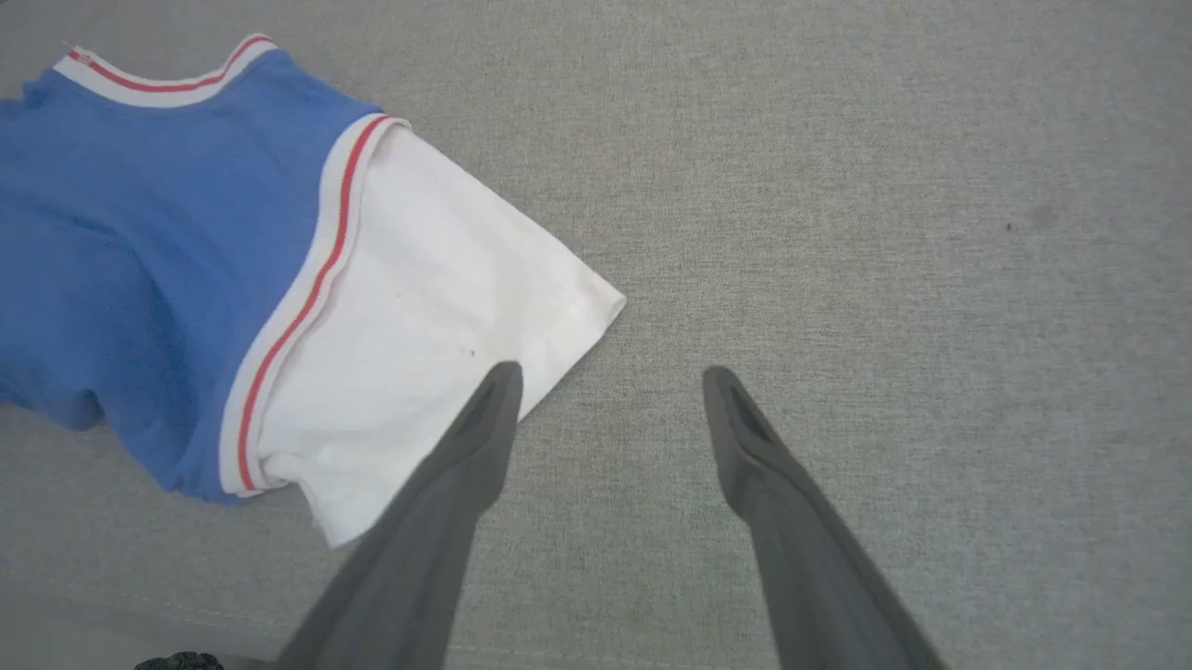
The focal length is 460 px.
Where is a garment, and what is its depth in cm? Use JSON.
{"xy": [283, 282], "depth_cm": 17.2}
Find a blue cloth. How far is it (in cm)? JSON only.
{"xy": [159, 198], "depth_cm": 19.2}
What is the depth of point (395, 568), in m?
0.06
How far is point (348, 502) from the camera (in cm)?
15.7
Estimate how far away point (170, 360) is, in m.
0.17
